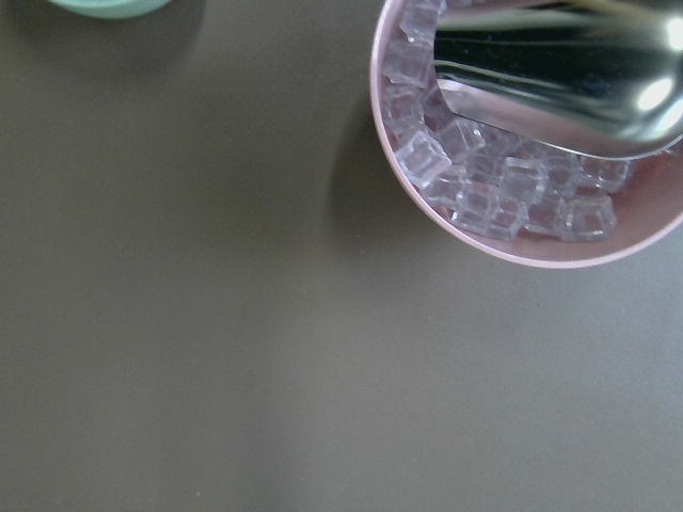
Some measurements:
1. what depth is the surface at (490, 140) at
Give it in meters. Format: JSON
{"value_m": 0.296}
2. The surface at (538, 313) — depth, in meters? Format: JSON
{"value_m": 0.355}
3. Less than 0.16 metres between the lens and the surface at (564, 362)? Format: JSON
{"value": false}
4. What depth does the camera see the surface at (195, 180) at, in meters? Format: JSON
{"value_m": 0.342}
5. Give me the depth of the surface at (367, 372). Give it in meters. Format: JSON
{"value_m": 0.349}
